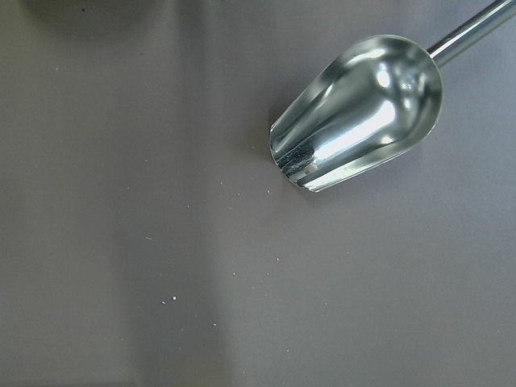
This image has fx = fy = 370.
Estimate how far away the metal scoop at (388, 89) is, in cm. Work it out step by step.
Real span ≈ 18.8 cm
Opposite edges: (289, 178), (463, 24)
Span in the image = √((463 - 289)² + (178 - 24)²) = 232 px
Depth = focal length · real span / span in the image = 370 · 18.8 / 232 = 30.0 cm
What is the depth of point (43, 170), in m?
0.342
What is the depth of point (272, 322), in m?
0.349
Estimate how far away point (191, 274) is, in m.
0.347
